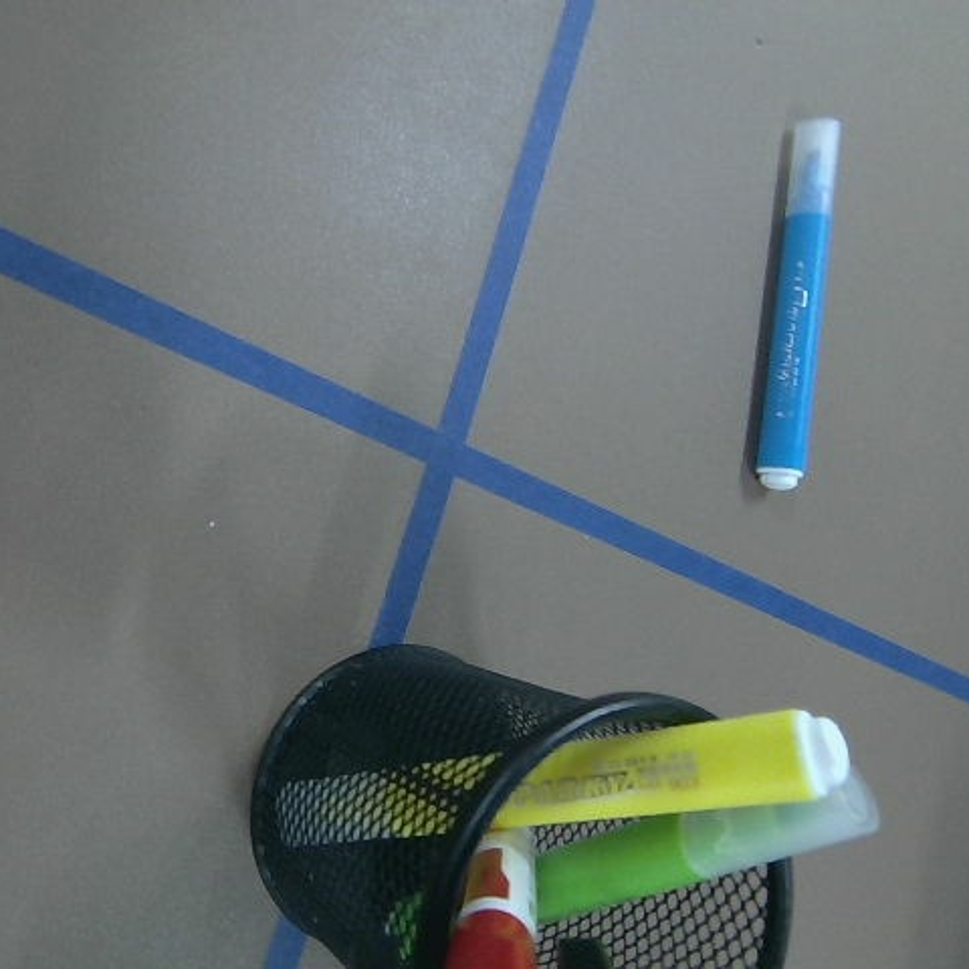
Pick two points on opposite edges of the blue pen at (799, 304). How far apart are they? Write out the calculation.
Actual span ≈ 13.5 cm
Endpoints: (778, 490), (820, 119)
Apparent span = √((820 - 778)² + (490 - 119)²) = 373 px
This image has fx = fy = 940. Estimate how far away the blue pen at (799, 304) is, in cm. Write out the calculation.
Distance = focal length × actual span / apparent span = 940 × 13.5 / 373 = 34.0 cm
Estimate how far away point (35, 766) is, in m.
0.215
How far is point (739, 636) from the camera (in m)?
0.325
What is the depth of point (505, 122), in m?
0.277
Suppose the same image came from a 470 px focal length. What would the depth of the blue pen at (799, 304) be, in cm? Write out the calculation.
Distance = focal length × actual span / apparent span = 470 × 13.5 / 373 = 17.0 cm
